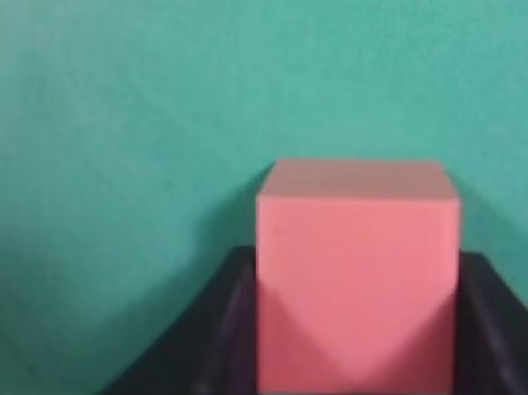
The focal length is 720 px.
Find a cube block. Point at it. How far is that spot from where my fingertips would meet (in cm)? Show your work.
Where the fingertips would meet: at (352, 255), depth ≈ 12.1 cm
Cube block: at (358, 234), depth ≈ 10.6 cm
Forward = object depth - fingertip depth = 10.6 - 12.1 = -1.5 cm
Right of the fingertips ≈ 0.1 cm
Down from the fingertips ≈ -0.6 cm
Total distance = √(forward² + right² + down²) = √((-1.5)² + 0.1² + (-0.6)²) = 1.6 cm
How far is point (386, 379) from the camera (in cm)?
10.8
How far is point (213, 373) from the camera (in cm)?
8.2
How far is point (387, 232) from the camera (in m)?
0.107
